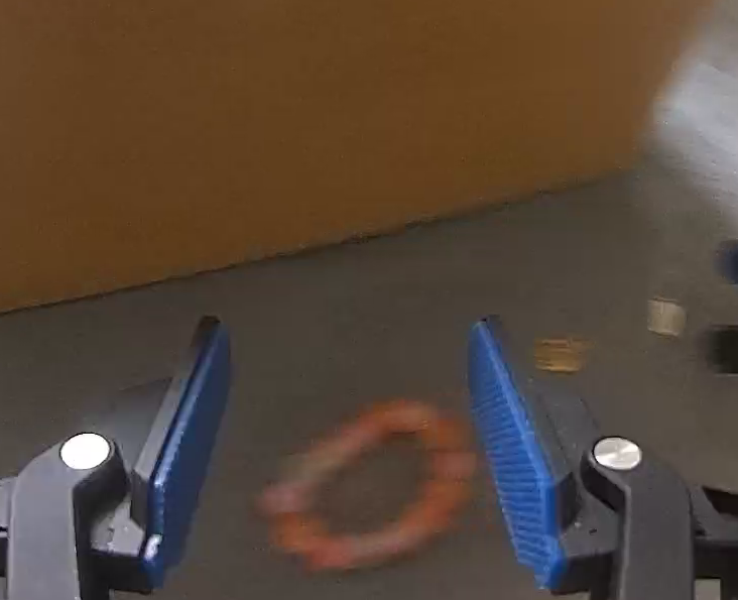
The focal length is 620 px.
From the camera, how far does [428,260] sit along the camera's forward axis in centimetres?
21.8

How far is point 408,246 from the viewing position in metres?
0.219

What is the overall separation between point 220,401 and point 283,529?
6.0 centimetres

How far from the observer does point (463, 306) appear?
208mm

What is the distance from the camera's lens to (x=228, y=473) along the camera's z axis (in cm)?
15.9

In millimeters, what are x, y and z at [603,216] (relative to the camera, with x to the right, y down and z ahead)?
(98, -32, 246)

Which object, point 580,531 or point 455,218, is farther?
point 455,218

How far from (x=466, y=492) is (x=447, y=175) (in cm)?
10.5

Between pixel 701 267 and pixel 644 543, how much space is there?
205 mm

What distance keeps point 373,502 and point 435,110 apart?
11.3 centimetres

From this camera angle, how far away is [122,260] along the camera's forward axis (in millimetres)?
176

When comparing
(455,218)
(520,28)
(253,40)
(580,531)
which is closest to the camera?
(580,531)

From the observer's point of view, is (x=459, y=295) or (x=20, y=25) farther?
(x=459, y=295)

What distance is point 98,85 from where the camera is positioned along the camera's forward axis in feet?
0.404

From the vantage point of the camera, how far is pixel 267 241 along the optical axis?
197mm

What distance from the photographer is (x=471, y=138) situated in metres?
0.197

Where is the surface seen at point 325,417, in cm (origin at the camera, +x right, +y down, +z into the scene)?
(-1.2, 3.4, 17.5)

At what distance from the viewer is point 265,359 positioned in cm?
18.3

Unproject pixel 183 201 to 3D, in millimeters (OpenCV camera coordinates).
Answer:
(-51, -27, 166)

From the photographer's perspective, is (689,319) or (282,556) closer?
(282,556)

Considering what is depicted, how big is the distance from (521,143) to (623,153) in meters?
0.073

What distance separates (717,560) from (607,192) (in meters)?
0.213

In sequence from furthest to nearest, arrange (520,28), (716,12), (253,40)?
(716,12)
(520,28)
(253,40)
